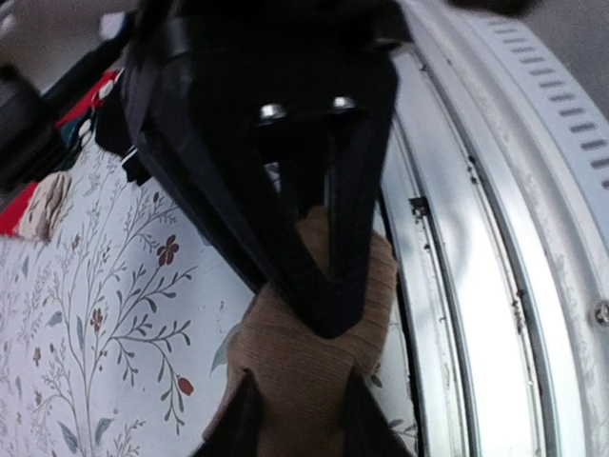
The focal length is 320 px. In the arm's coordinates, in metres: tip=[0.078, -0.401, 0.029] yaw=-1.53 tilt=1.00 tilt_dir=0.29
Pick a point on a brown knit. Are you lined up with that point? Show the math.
Brown knit: at (304, 366)
Spot straight below the gripper: (302, 388)
Gap right in the picture ≈ 0.007 m
Gap up in the picture ≈ 0.006 m
Picture right, in the arm's axes = (cos(yaw), sin(yaw)) = (cos(-1.53), sin(-1.53)) = (0.041, -0.999)
Picture up, in the arm's axes = (-sin(yaw), cos(yaw)) = (0.999, 0.041)
Move = gap right × picture right + gap up × picture up = 0.007 × (0.041, -0.999) + 0.006 × (0.999, 0.041) = (0.006, -0.007) m
New position = tip + move = (0.078, -0.401) + (0.006, -0.007) = (0.084, -0.408) m
Length of the move = √(0.006² + (-0.007)²) = 0.009 m
Lined up (within 0.02 m)? 0.009 < 0.02, so yes
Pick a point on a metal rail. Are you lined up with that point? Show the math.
Metal rail: at (495, 248)
Spot straight below the gripper: (302, 388)
Gap right in the picture ≈ 0.072 m
Gap up in the picture ≈ 0.046 m
Picture right, in the arm's axes = (cos(yaw), sin(yaw)) = (cos(-1.53), sin(-1.53)) = (0.041, -0.999)
Picture up, in the arm's axes = (-sin(yaw), cos(yaw)) = (0.999, 0.041)
Move = gap right × picture right + gap up × picture up = 0.072 × (0.041, -0.999) + 0.046 × (0.999, 0.041) = (0.049, -0.070) m
New position = tip + move = (0.078, -0.401) + (0.049, -0.070) = (0.127, -0.471) m
Length of the move = √(0.049² + (-0.070)²) = 0.085 m
Lined up (within 0.02 m)? 0.085 ≥ 0.02, so no
